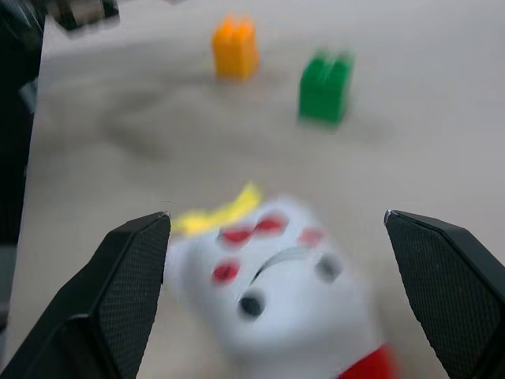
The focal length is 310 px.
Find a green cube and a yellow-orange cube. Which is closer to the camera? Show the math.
Green cube: pixel (325, 82), depth ≈ 21.1 cm
Yellow-orange cube: pixel (233, 39), depth ≈ 26.0 cm
Compare the depths: 21.1 < 26.0
Closer to the camera: green cube
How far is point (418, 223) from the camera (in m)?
0.09
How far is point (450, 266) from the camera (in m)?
0.07
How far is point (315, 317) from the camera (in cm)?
10.7
